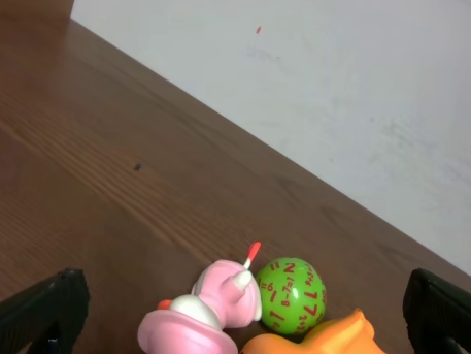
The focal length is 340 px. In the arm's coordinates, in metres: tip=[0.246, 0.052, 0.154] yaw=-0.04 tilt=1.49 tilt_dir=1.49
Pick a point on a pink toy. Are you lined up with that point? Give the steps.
Pink toy: pixel (202, 315)
Spot straight below the gripper: below the image
Error right in the image ≈ 0.036 m
Error up in the image ≈ 0.077 m
Image right, in the arm's axes = (cos(yaw), sin(yaw)) = (cos(-0.04), sin(-0.04)) = (0.999, -0.040)
Image up, in the arm's axes = (-sin(yaw), cos(yaw)) = (0.040, 0.999)
Move = error right × image right + error up × image up = 0.036 × (0.999, -0.040) + 0.077 × (0.040, 0.999) = (0.039, 0.075) m
Goal = tip + move = (0.246, 0.052) + (0.039, 0.075) = (0.285, 0.127) m
Distance to move = √(0.039² + 0.075²) = 0.085 m
Lined up (within 0.02 m)? 0.085 ≥ 0.02, so no
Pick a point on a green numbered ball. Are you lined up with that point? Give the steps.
Green numbered ball: pixel (292, 294)
Spot straight below the gripper: below the image
Error right in the image ≈ 0.109 m
Error up in the image ≈ 0.117 m
Image right, in the arm's axes = (cos(yaw), sin(yaw)) = (cos(-0.04), sin(-0.04)) = (0.999, -0.040)
Image up, in the arm's axes = (-sin(yaw), cos(yaw)) = (0.040, 0.999)
Move = error right × image right + error up × image up = 0.109 × (0.999, -0.040) + 0.117 × (0.040, 0.999) = (0.114, 0.113) m
Goal = tip + move = (0.246, 0.052) + (0.114, 0.113) = (0.360, 0.165) m
Distance to move = √(0.114² + 0.113²) = 0.161 m
Lined up (within 0.02 m)? 0.161 ≥ 0.02, so no
